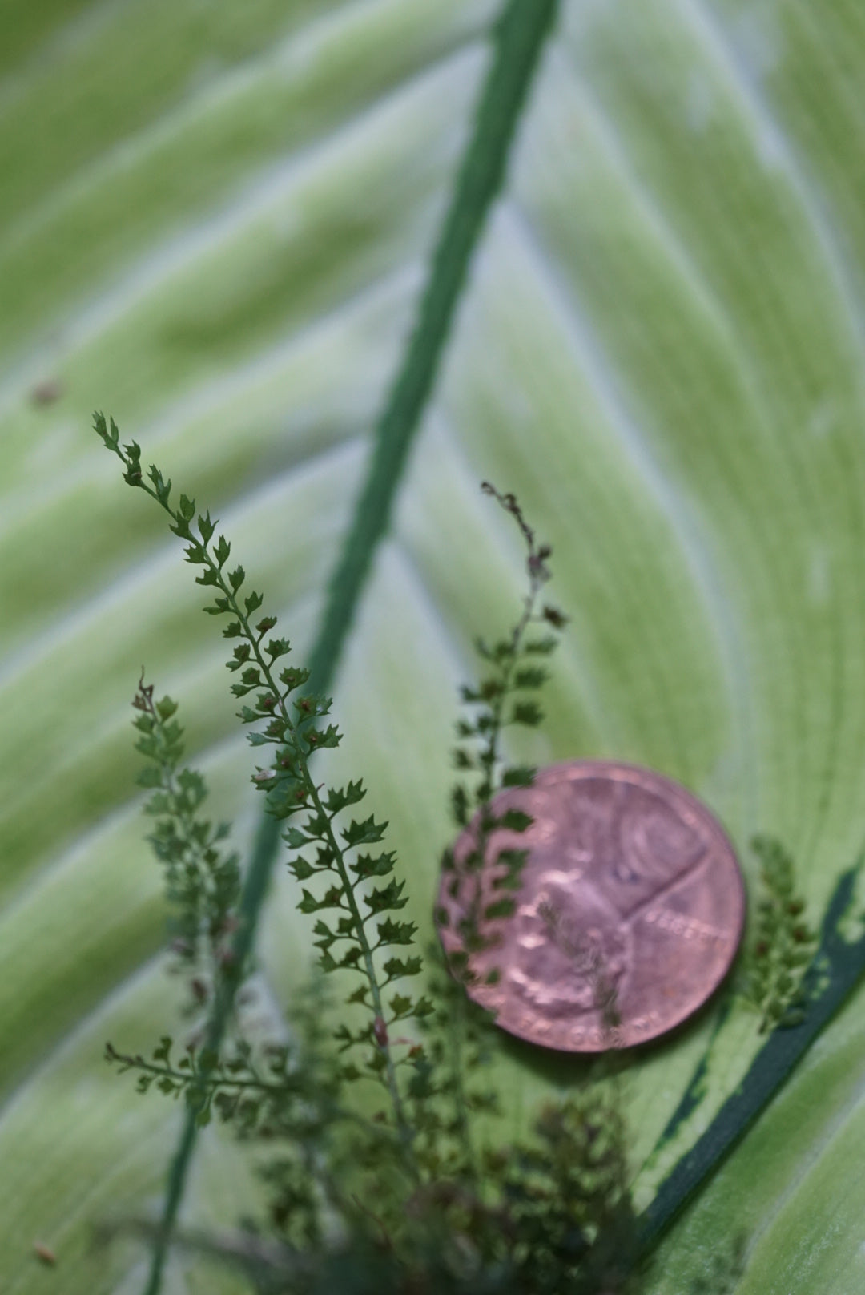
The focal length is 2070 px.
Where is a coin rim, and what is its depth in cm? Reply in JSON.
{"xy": [677, 794], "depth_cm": 12.7}
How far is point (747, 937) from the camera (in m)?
0.13
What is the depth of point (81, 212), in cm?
14.3
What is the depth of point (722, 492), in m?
0.14
